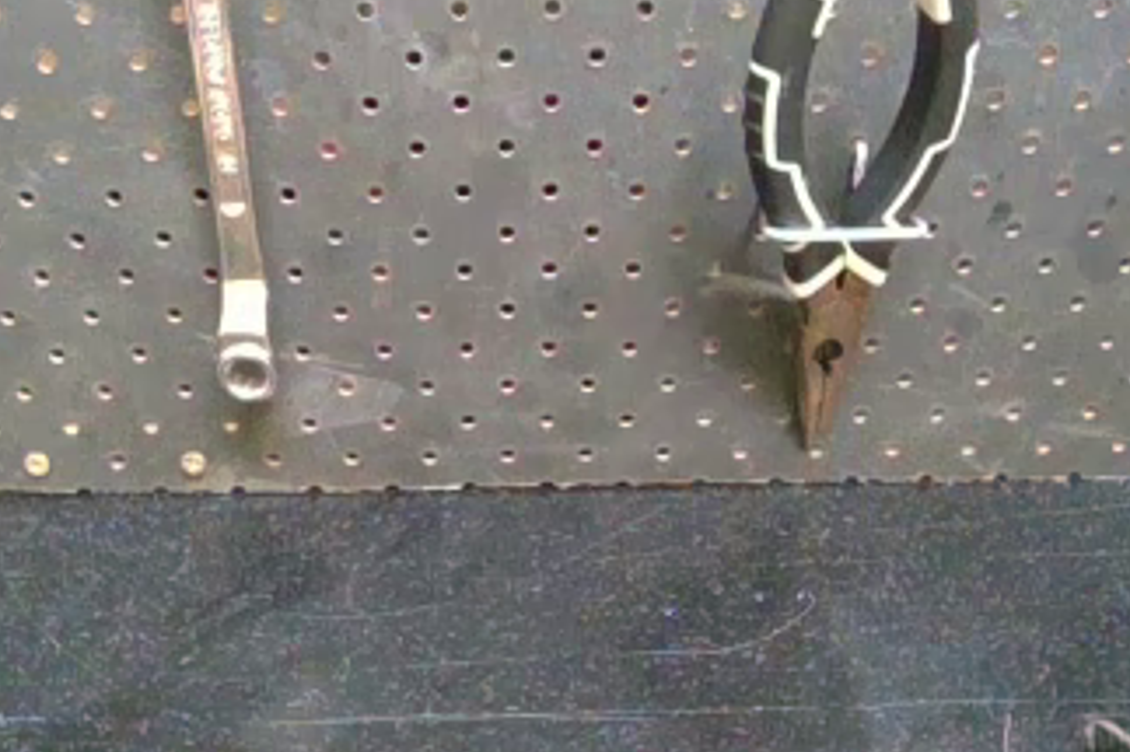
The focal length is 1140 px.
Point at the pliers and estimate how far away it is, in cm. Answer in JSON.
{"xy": [841, 204], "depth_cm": 34.0}
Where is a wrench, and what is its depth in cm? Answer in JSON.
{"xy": [239, 344], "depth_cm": 35.3}
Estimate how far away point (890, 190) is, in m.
0.30
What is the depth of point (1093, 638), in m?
0.32
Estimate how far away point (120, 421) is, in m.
0.37
